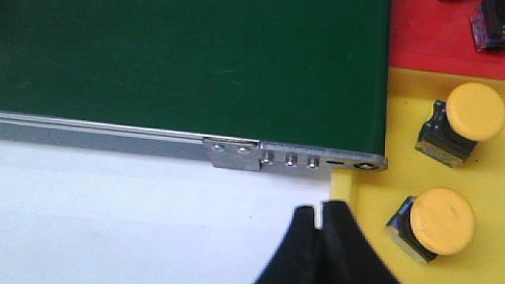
- how far is the hand from the yellow button at (441, 215) at the finger tips
In inches, please. Digits only.
= 7.7
